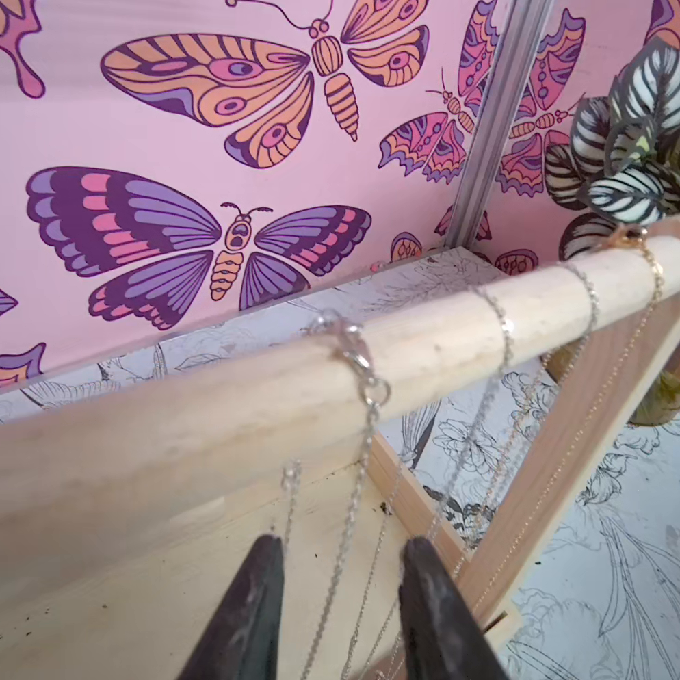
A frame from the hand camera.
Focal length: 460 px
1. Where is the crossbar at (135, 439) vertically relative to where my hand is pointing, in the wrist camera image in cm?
up: 4.8
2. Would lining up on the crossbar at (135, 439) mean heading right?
no
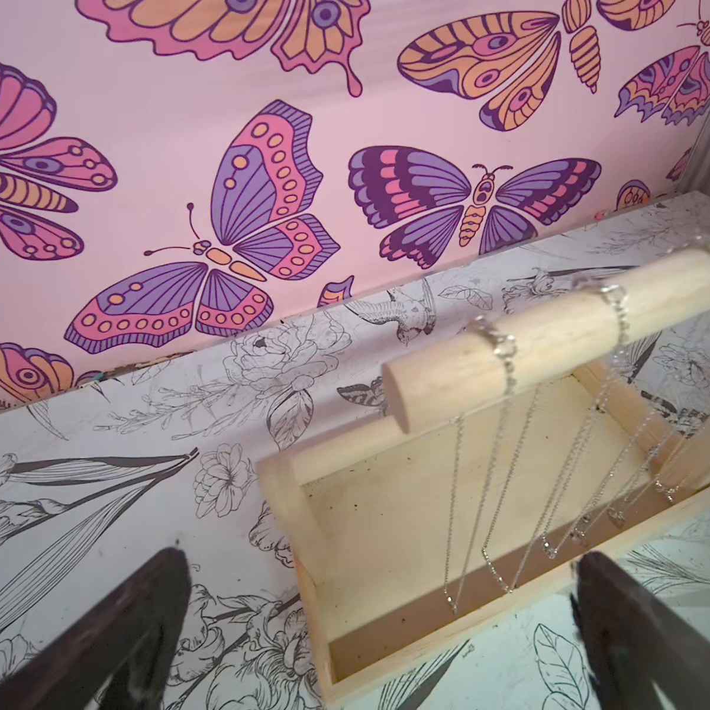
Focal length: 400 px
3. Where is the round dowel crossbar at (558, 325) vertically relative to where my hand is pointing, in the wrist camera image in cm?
up: 4.7
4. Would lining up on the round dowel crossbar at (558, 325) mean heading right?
yes
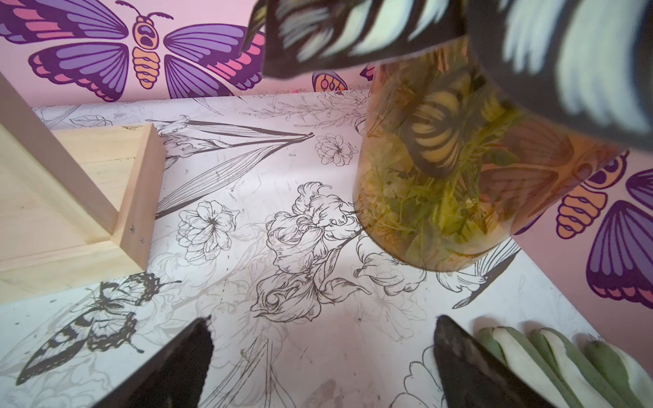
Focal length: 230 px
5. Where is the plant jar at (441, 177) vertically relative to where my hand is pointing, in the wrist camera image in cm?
up: 3.5
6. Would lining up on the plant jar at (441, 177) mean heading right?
yes
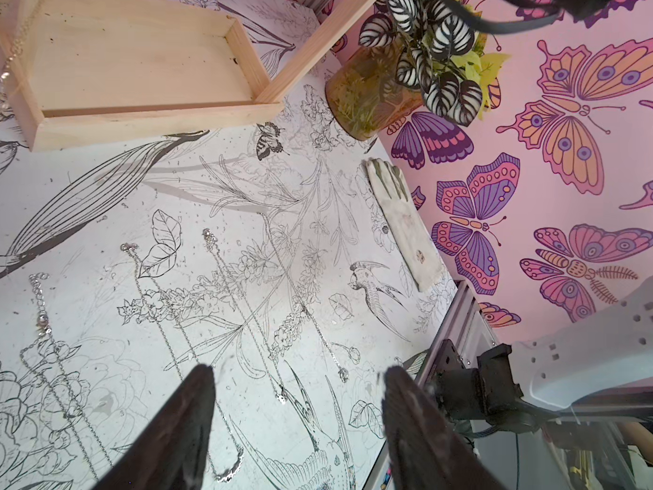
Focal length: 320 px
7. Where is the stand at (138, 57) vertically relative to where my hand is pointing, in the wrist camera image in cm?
up: 6.2
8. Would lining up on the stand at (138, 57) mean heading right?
no
